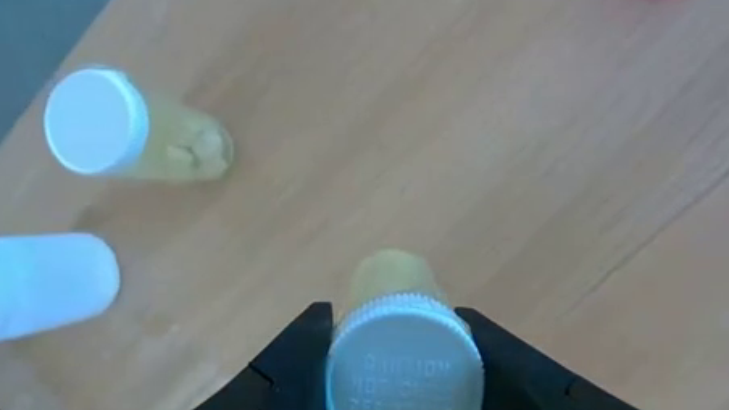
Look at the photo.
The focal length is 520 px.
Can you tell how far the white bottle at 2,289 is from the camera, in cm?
14.5 centimetres
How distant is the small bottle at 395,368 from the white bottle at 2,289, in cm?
12.6 centimetres
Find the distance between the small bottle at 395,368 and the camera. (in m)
0.083 metres
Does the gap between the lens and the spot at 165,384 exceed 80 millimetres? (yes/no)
Yes
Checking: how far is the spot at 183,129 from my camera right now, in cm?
15.7 centimetres
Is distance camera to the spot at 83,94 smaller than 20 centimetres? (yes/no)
Yes
